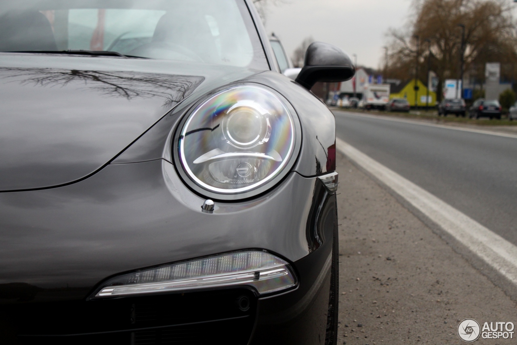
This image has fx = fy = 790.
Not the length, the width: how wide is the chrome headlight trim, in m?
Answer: 0.22 meters.
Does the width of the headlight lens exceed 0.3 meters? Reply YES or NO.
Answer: NO.
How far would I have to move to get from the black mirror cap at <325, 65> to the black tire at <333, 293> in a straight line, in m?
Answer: 0.70 meters.
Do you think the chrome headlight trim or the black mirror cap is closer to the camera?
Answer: The chrome headlight trim.
